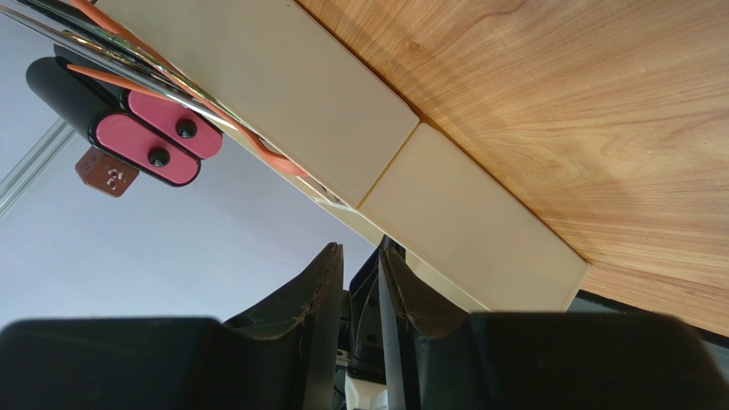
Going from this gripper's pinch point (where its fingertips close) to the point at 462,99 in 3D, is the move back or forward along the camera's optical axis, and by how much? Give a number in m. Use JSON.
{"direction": "forward", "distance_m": 0.038}

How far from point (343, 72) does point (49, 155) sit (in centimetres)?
87.4

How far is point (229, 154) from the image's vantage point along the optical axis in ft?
2.90

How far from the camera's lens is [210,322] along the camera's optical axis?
0.115 ft

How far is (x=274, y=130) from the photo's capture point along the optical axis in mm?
206

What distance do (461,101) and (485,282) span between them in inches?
4.90

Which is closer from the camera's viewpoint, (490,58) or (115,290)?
(490,58)

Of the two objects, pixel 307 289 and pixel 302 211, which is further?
pixel 302 211

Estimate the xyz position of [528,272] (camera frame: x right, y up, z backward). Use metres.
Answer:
(0.118, -0.048, -0.254)

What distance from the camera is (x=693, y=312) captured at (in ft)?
0.74

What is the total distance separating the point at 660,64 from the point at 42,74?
2.261 feet

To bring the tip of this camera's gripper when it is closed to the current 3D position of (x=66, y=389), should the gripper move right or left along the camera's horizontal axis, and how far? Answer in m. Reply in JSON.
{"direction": "left", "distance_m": 0.024}

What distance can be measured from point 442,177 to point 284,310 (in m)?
0.17

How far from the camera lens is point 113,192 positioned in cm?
54.6

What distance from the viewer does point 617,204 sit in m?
0.18

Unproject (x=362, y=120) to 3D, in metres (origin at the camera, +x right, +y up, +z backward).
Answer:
(0.002, 0.050, -0.220)

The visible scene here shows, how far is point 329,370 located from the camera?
0.353 ft

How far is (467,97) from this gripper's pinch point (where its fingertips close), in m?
0.09

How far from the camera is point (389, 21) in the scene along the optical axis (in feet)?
0.56

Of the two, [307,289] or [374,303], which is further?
[374,303]

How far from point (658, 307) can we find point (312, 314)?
0.932 feet

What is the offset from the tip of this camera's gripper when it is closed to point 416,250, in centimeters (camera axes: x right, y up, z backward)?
(3.6, -1.2, -8.2)

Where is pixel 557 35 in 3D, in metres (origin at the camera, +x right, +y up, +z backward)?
(0.064, 0.054, -0.117)

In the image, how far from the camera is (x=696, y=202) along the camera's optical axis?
0.14 m

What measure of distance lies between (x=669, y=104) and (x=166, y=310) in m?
0.97

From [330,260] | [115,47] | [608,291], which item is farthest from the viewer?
[608,291]

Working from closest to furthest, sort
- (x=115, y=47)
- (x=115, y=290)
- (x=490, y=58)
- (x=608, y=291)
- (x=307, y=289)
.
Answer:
(x=307, y=289), (x=490, y=58), (x=115, y=47), (x=608, y=291), (x=115, y=290)
